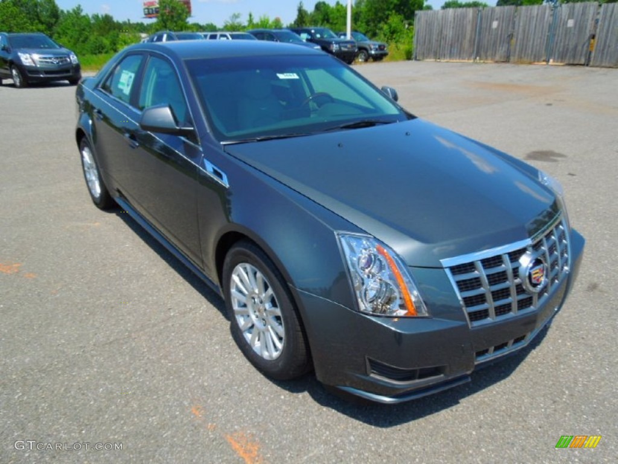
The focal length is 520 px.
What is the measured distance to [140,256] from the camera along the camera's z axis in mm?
4387

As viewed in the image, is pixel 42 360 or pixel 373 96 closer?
pixel 42 360

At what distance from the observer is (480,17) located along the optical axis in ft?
80.3

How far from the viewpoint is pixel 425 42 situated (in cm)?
2694

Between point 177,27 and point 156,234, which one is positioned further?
point 177,27

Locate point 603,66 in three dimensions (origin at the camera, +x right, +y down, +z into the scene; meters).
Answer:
(11.77, -6.61, 20.86)

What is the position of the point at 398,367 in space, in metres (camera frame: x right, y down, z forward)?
(0.38, 0.58, 2.23)

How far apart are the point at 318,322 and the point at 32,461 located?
1.41m

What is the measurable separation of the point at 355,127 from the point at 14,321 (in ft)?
8.51

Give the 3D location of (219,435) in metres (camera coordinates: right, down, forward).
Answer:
(-0.42, 0.96, 2.46)

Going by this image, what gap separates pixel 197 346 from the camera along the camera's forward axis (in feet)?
10.3

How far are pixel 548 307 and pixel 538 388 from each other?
1.59 ft

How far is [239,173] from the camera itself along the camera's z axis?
282 cm

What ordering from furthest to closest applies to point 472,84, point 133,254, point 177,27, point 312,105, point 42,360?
point 177,27 → point 472,84 → point 133,254 → point 312,105 → point 42,360

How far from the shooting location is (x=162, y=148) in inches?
138

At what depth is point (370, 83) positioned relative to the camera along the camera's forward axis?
14.3 feet

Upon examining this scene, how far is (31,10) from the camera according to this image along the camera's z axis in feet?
190

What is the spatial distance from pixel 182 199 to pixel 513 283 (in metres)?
2.05

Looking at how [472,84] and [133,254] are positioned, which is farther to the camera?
[472,84]

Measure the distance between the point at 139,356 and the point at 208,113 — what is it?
1.52m

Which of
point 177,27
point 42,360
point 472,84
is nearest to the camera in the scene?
point 42,360

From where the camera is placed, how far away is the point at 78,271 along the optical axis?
4.12 metres

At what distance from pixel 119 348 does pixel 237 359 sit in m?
0.73
